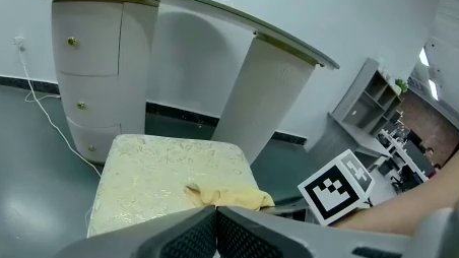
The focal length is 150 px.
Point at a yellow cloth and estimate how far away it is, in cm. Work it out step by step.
Location: (254, 199)
Edges: (185, 194), (273, 200)
Size in the image = √((273 − 185)² + (200 − 194)²) = 88 px
Actual size ≈ 16.8 cm
Depth = focal length × actual size ÷ size in the image = 150 × 16.8 ÷ 88 = 28.6 cm
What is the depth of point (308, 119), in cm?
126.2
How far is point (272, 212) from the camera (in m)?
0.228
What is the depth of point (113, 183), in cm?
24.7
